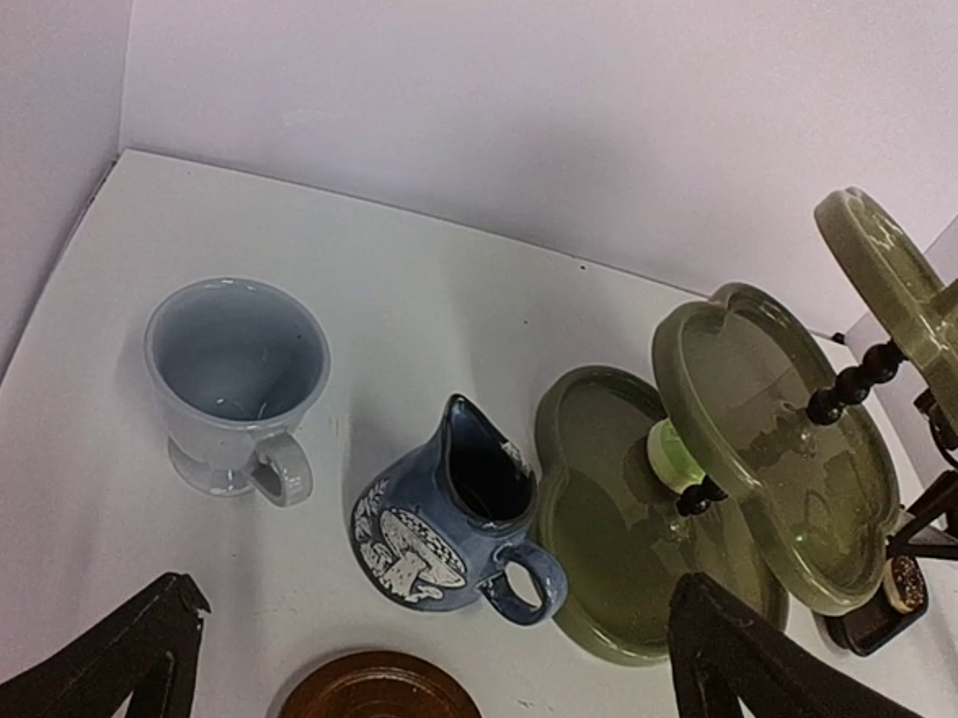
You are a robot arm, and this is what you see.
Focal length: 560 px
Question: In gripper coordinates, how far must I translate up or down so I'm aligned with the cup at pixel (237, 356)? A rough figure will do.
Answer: Down 5 cm.

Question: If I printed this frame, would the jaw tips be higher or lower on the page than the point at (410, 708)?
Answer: Higher.

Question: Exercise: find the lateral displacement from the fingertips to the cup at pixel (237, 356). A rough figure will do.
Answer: Left 11 cm.

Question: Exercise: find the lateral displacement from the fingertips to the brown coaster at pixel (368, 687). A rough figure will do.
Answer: Left 3 cm.

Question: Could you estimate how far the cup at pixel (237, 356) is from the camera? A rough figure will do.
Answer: 28 cm.

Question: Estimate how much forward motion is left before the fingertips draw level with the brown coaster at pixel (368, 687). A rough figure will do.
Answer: 7 cm.

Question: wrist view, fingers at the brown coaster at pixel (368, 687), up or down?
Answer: Down.

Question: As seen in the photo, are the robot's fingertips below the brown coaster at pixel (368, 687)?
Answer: No.

